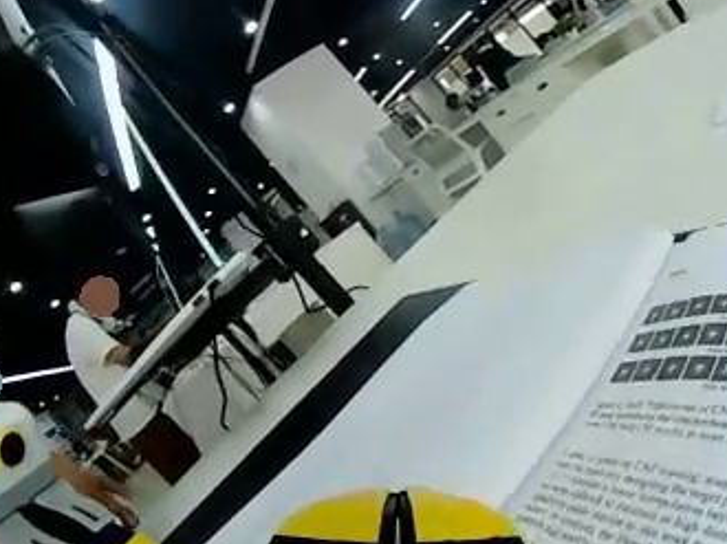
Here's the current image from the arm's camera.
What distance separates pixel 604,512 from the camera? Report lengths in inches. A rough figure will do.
3 in
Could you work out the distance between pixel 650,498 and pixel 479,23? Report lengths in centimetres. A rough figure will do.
594 cm
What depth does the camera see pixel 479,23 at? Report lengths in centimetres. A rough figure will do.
497 cm
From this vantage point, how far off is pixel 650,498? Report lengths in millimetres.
78 mm
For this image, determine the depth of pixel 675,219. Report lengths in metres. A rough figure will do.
0.18 m
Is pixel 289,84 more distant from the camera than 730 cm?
no
